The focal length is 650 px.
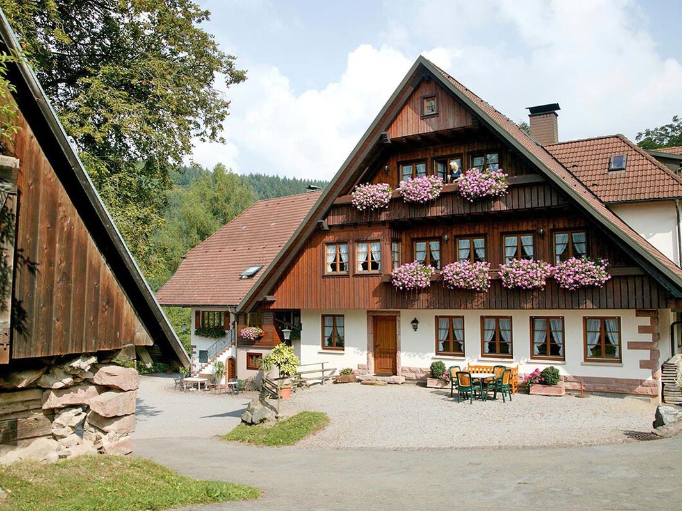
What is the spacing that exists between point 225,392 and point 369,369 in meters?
7.45

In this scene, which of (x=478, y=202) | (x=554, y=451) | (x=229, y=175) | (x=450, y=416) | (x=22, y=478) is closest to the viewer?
(x=22, y=478)

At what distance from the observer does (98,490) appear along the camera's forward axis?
23.5 feet

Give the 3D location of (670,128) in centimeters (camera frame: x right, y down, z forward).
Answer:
(2174, -840, 4315)

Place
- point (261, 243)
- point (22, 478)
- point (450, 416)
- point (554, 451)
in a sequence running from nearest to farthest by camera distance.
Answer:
point (22, 478)
point (554, 451)
point (450, 416)
point (261, 243)

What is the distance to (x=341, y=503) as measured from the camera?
8.34 metres

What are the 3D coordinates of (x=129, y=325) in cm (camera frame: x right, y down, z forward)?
(-290, 96, 877)

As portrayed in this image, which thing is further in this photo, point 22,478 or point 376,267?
point 376,267

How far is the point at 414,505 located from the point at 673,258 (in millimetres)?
14299

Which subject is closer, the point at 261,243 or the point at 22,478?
the point at 22,478

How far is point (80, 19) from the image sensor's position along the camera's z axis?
17.3 m

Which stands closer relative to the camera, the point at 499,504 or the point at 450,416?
the point at 499,504

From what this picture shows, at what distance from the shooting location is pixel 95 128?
655 inches

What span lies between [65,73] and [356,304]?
11.4 meters

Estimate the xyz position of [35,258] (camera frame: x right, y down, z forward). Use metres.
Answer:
(-3.66, 0.03, 7.63)

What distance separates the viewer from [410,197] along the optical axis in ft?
67.6

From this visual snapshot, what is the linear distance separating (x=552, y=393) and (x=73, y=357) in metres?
14.1

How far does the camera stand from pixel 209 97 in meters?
19.3

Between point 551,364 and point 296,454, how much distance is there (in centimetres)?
909

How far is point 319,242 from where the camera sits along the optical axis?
22.9 metres

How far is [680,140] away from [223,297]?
3194cm

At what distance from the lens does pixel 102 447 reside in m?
8.78

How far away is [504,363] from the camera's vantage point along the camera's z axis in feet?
65.2
